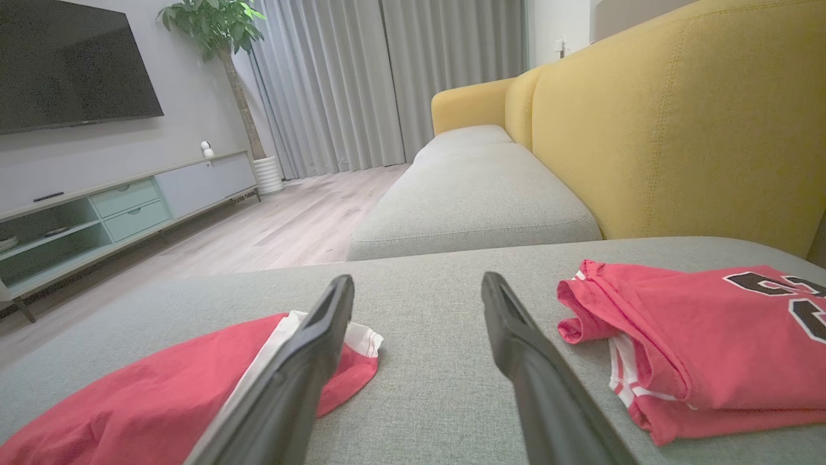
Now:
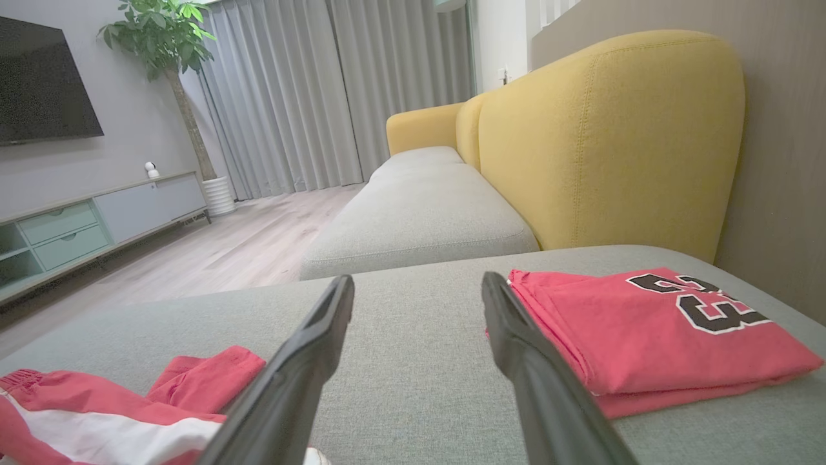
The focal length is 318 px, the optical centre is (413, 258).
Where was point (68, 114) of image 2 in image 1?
[131, 95]
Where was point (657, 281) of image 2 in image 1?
[761, 282]
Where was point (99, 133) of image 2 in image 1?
[160, 113]
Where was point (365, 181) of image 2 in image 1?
[408, 161]
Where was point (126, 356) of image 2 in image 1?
[190, 327]
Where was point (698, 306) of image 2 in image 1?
[815, 313]
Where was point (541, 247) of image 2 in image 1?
[603, 235]
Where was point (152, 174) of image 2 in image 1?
[207, 153]
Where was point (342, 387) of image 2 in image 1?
[403, 376]
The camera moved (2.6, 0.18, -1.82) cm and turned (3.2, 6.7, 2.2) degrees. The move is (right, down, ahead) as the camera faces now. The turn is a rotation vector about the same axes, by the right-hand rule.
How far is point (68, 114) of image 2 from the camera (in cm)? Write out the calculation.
Same point in image 1: (131, 95)
Lens distortion: too large to triangulate
Depth by eye ≈ 201.6 cm
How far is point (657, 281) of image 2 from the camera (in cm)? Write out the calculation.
Same point in image 1: (761, 282)
Lens distortion: too large to triangulate
Depth by eye ≈ 30.4 cm
